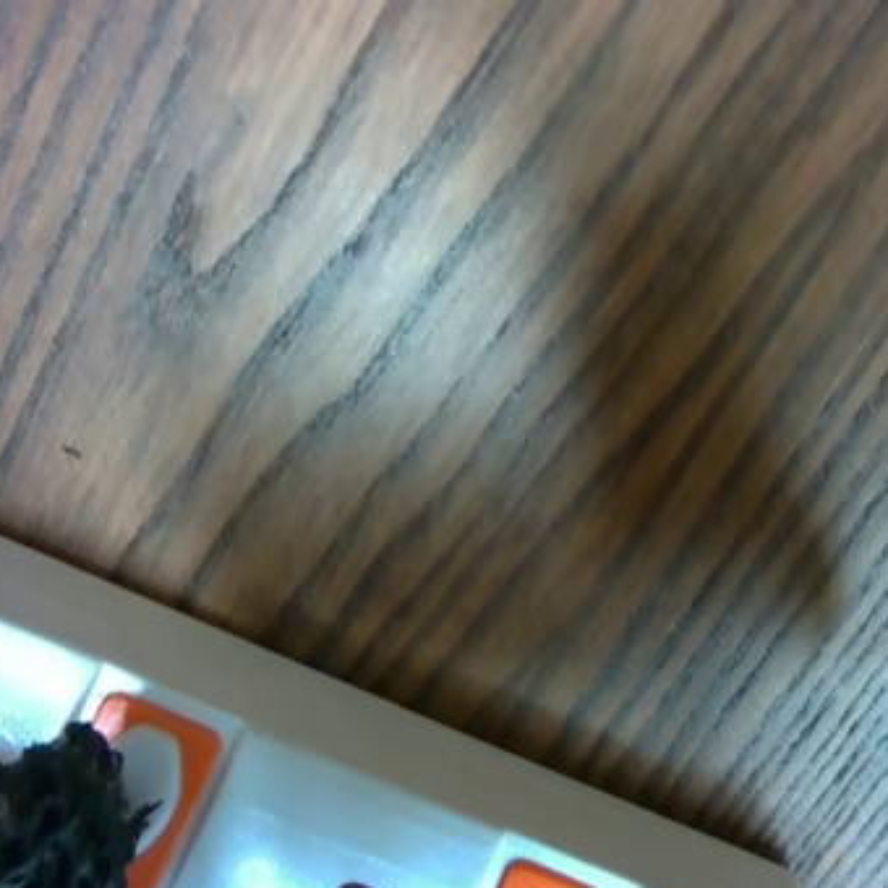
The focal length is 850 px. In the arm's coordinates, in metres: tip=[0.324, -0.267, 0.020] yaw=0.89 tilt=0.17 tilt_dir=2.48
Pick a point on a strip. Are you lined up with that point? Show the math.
Strip: at (359, 771)
Where the gripper would land: (559, 658)
Gap right in the picture ≈ -0.025 m
Gap up in the picture ≈ -0.006 m
Picture right, in the arm's axes = (cos(yaw), sin(yaw)) = (cos(0.89), sin(0.89)) = (0.629, 0.777)
Picture up, in the arm's axes = (-sin(yaw), cos(yaw)) = (-0.777, 0.629)
Move = gap right × picture right + gap up × picture up = -0.025 × (0.629, 0.777) + (-0.006) × (-0.777, 0.629) = (-0.011, -0.023) m
New position = tip + move = (0.324, -0.267) + (-0.011, -0.023) = (0.313, -0.290) m
Length of the move = √((-0.011)² + (-0.023)²) = 0.025 m
Lined up (within 0.02 m)? 0.025 ≥ 0.02, so no
